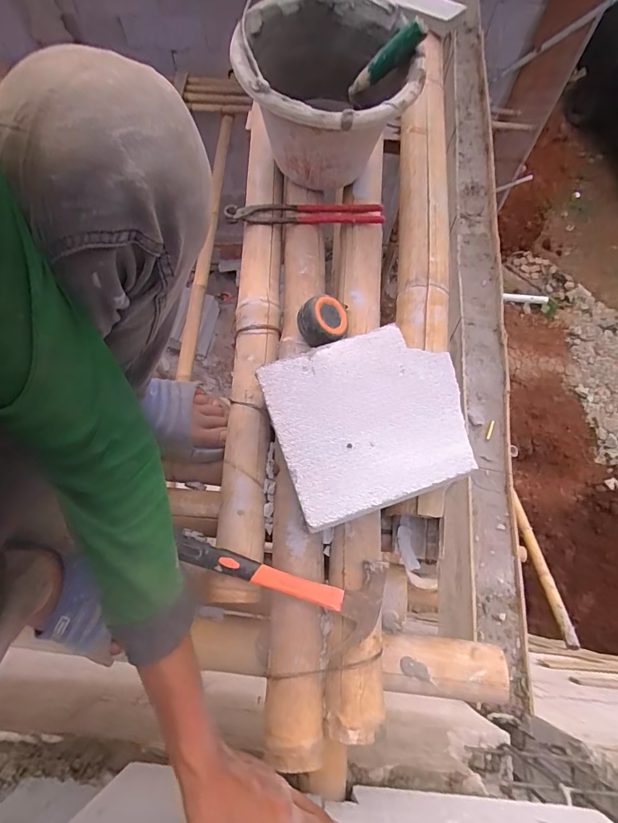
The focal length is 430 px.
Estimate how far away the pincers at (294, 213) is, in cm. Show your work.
Edge pixels: (223, 213), (383, 214)
Real size ≈ 25.5 cm
Size in pixels = √((383 - 223)² + (214 - 213)²) = 160 px
Distance from the camera = focal length · real size / size in pixels = 430 · 25.5 / 160 = 68.5 cm
